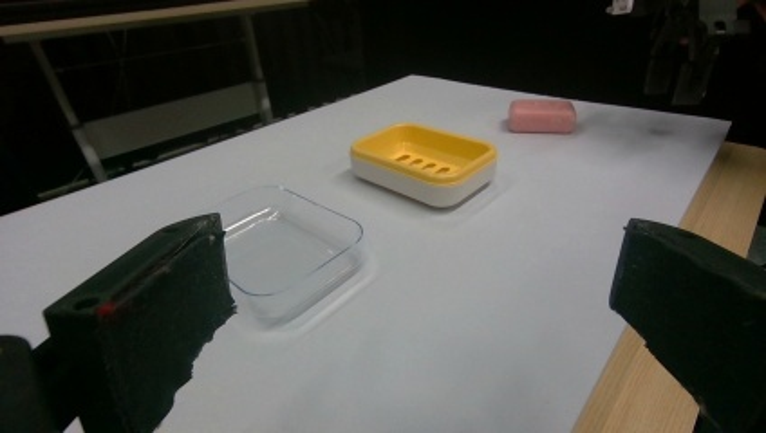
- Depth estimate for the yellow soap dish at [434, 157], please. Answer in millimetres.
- 414 millimetres
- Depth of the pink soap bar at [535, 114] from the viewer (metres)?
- 0.477 metres
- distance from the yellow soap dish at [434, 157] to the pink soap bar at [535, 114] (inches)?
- 6.3 inches
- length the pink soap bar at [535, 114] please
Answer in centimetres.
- 7.5 centimetres
